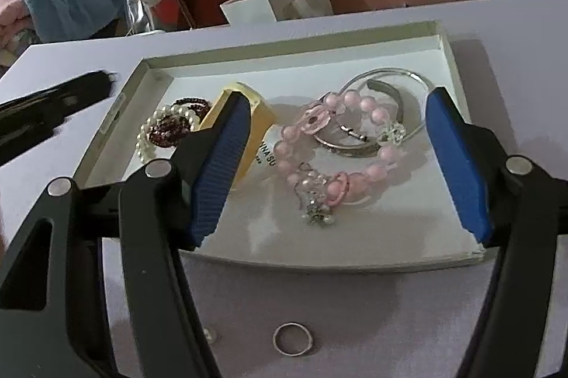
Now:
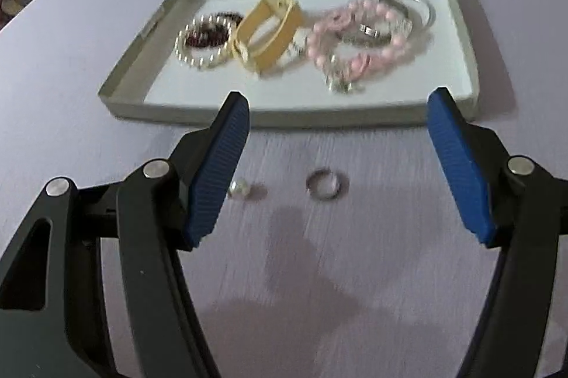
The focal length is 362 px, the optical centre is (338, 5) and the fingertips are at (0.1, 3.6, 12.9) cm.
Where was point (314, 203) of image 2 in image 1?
[285, 359]
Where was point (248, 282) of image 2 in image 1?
out of view
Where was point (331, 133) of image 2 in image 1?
[305, 278]
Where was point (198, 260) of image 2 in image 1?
out of view
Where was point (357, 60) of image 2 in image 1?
[335, 183]
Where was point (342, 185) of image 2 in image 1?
[316, 342]
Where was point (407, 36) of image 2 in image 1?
[399, 142]
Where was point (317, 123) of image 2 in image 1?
[290, 267]
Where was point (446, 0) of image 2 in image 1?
[448, 70]
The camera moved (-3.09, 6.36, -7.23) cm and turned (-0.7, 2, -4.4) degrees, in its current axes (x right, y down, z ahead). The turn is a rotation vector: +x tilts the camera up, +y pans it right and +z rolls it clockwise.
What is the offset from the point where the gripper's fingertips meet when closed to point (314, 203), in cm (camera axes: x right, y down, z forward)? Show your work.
Match in image 1: (285, 359)
Lens distortion: too large to triangulate
Estimated depth: about 19.0 cm
Right of the camera: about -1.4 cm
Down from the camera: about 11.7 cm
From the fingertips = (right, down, depth) - fingertips = (-1.4, 11.7, 19.0) - (0.1, 3.6, 12.9) = (-1.5, 8.1, 6.1) cm
Between the fingers? no
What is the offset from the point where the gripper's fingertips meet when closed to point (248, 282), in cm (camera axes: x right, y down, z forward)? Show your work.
Match in image 1: out of view, so can't triangulate
Estimated depth: about 14.9 cm
Right of the camera: about -4.9 cm
Down from the camera: about 15.1 cm
From the fingertips = (right, down, depth) - fingertips = (-4.9, 15.1, 14.9) - (0.1, 3.6, 12.9) = (-5.0, 11.5, 2.0) cm
Between the fingers? no
